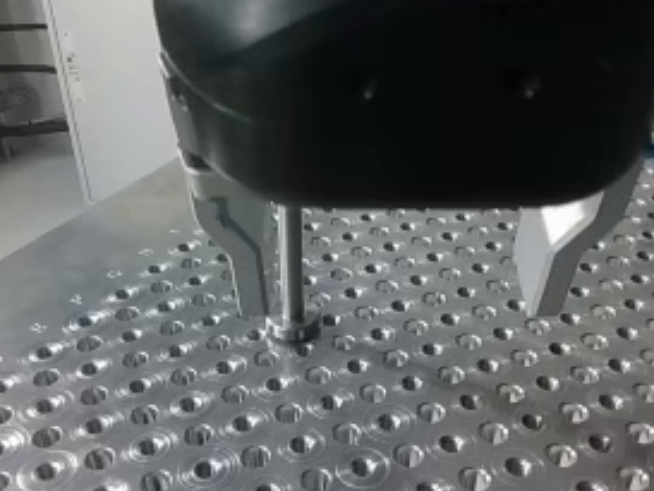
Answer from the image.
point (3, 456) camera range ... 21 cm
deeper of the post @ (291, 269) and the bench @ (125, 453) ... The post
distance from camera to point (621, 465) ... 21 cm
